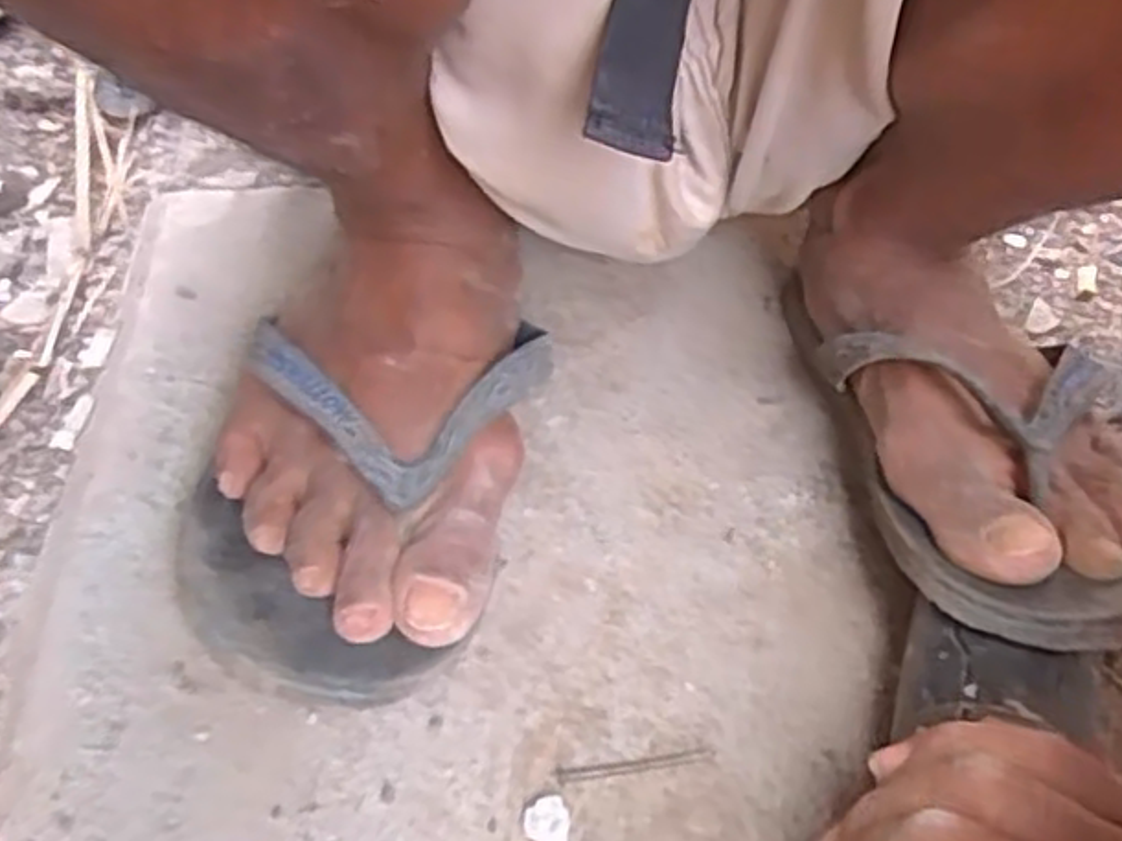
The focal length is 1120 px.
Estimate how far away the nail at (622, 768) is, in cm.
34.9
